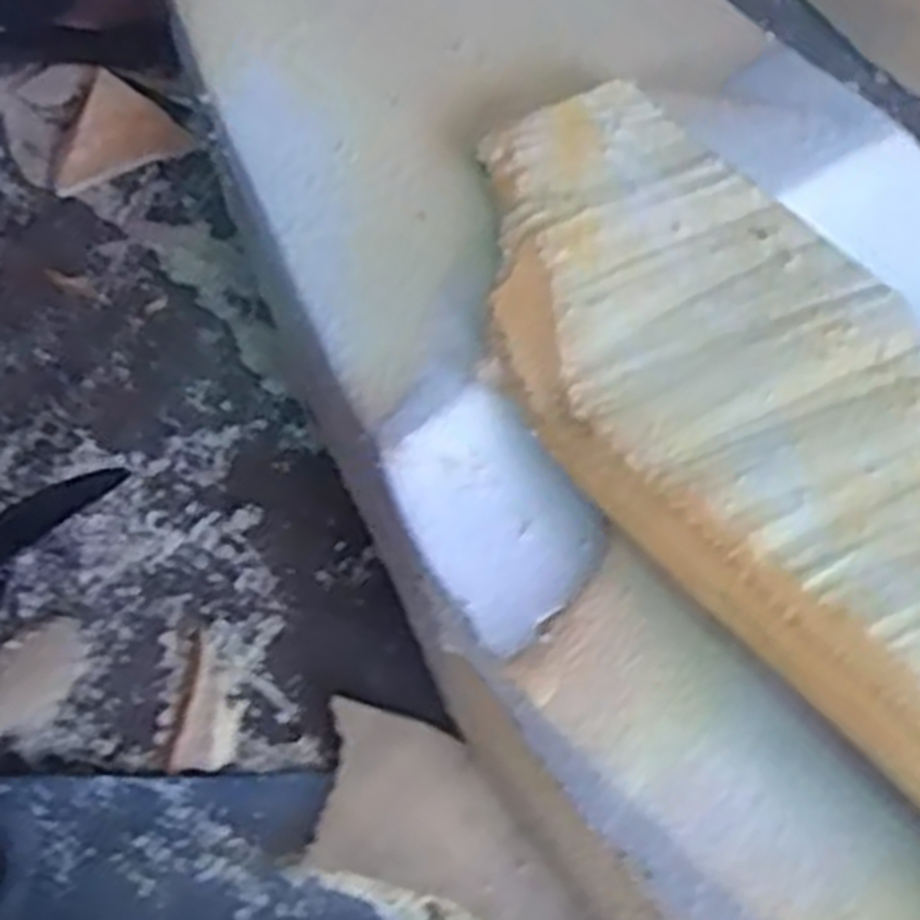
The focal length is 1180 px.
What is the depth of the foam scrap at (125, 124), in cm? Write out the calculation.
Edge pixels: (132, 88), (59, 196)
Actual size ≈ 6.8 cm
Size in pixels = √((132 - 59)² + (196 - 88)²) = 130 px
Distance = focal length × actual size / size in pixels = 1180 × 6.8 / 130 = 61.7 cm
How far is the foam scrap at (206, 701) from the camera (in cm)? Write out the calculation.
Edge pixels: (208, 630), (178, 773)
Actual size ≈ 6.3 cm
Size in pixels = √((208 - 178)² + (773 - 630)²) = 146 px
Distance = focal length × actual size / size in pixels = 1180 × 6.3 / 146 = 50.9 cm
